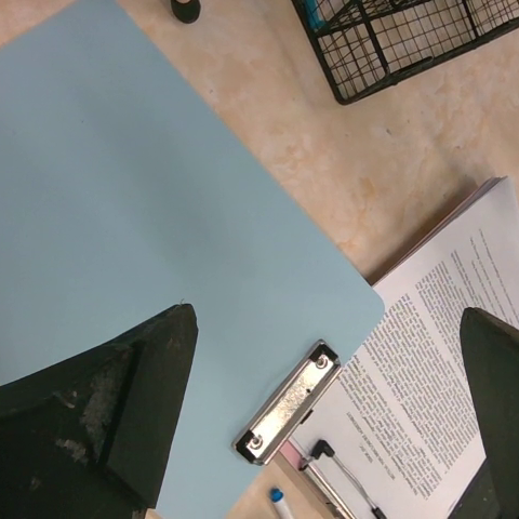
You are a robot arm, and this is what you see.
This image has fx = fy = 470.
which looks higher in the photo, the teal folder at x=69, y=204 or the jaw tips The teal folder at x=69, y=204.
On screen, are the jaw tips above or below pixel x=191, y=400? Above.
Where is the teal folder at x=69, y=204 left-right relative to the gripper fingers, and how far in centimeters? 16.2 cm left.
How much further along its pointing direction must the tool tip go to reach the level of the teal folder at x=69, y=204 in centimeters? 13.4 cm.
